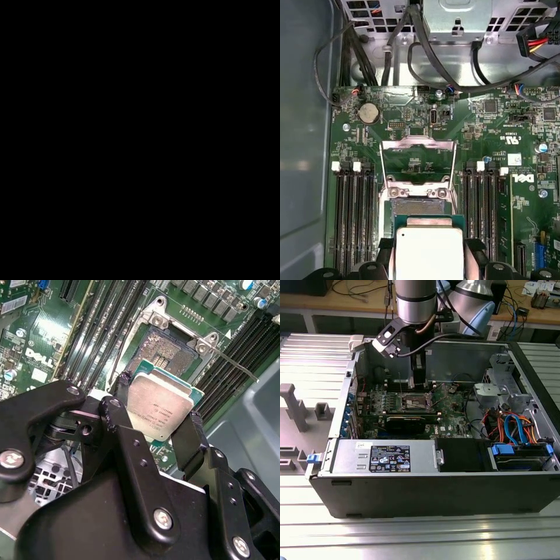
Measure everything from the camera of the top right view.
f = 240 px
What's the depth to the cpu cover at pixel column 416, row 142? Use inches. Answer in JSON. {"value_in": 9.4}
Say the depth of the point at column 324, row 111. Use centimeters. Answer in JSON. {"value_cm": 23.6}
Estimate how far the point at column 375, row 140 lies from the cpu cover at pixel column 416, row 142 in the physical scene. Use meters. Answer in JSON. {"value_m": 0.043}
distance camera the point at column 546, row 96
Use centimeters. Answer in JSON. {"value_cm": 24.7}
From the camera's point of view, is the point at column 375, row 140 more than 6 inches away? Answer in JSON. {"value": true}
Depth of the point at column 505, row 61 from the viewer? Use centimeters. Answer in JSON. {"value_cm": 26.7}
